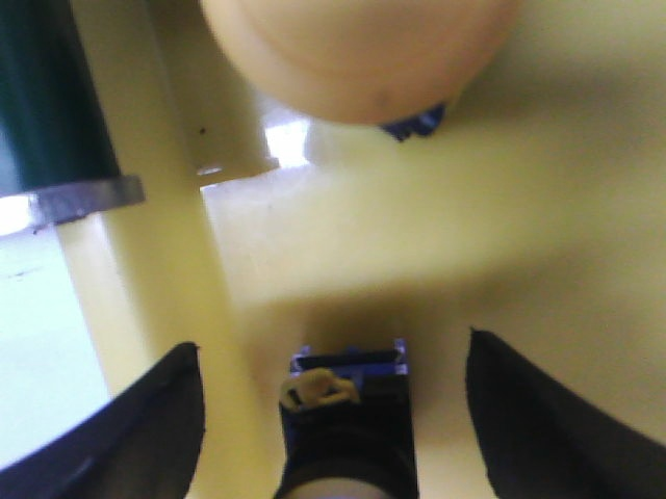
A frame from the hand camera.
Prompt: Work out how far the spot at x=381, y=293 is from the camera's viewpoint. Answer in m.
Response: 0.146 m

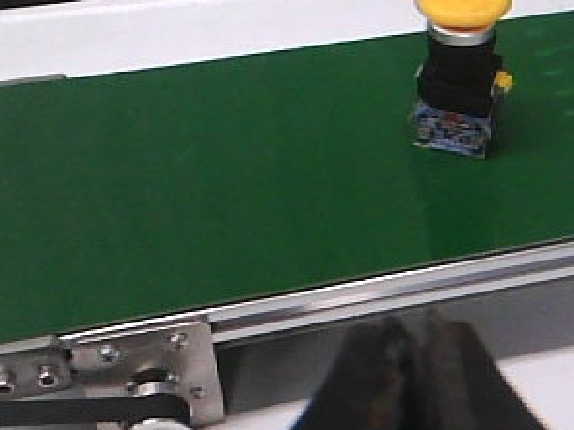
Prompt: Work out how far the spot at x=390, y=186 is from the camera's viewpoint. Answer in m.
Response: 0.393 m

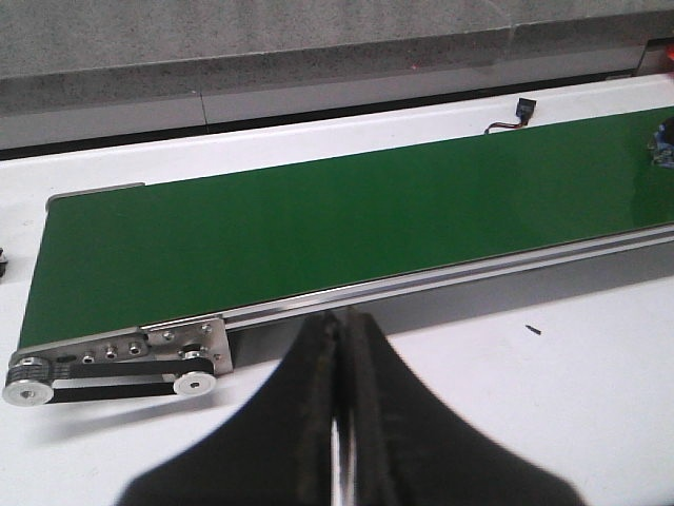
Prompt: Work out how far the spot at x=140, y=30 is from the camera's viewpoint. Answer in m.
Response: 0.606 m

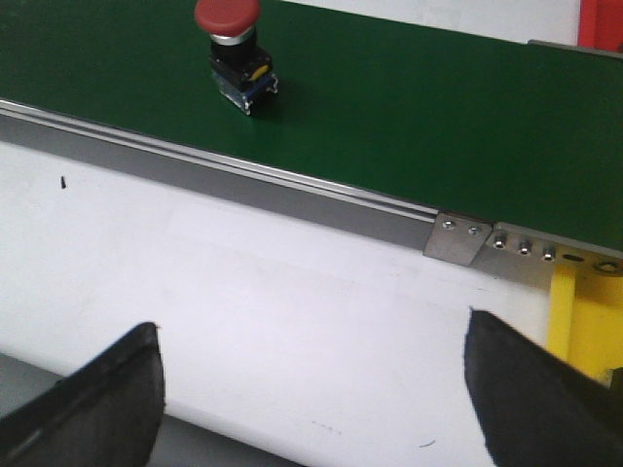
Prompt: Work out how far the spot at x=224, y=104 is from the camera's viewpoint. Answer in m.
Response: 0.341 m

